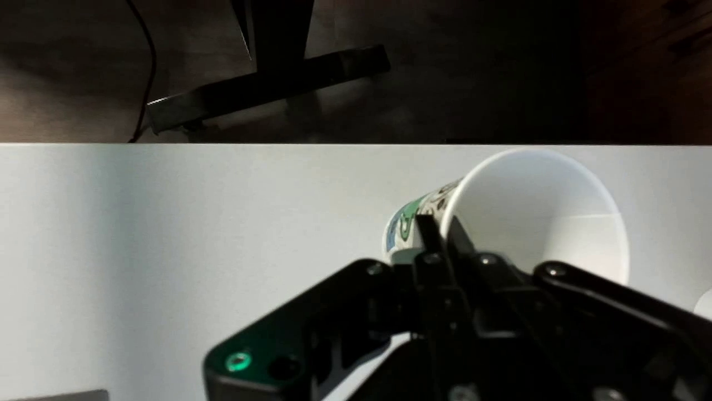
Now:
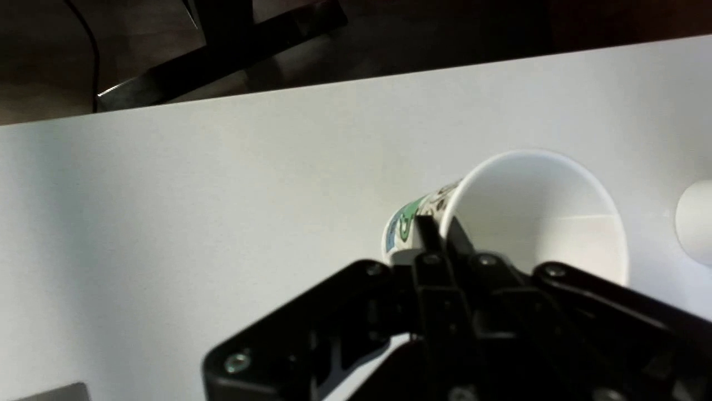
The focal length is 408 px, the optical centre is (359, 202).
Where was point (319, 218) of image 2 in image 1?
hidden
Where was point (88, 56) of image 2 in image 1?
[145, 66]
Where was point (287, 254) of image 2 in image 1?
hidden
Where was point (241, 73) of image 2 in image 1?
[283, 102]
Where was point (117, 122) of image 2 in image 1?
[184, 155]
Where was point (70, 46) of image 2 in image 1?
[131, 55]
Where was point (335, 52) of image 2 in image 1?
[374, 95]
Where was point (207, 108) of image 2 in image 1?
[264, 154]
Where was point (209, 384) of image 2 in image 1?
on the gripper
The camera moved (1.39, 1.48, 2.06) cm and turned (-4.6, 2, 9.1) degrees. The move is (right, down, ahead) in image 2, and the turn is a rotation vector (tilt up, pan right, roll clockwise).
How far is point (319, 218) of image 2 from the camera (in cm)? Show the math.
Same point in image 1: hidden, so can't triangulate
Estimated depth: about 27.4 cm
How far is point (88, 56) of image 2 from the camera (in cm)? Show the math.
Same point in image 1: (145, 66)
Lens distortion: small
With the camera's turn undone = (145, 66) rotated by (4.6, -2, -9.1) degrees = (98, 64)
Disparity in x = 98 - 88 = 10 px
Pixels from centre = 98 - 359 = -261 px
Depth = (focal length * move right - pixels from centre * move ahead) / disparity = (408 * 1.39 - (-261) * 2.06) / 10 = (567.12 - (-537.66)) / 10 = 1104.78 / 10 = 110.5 cm
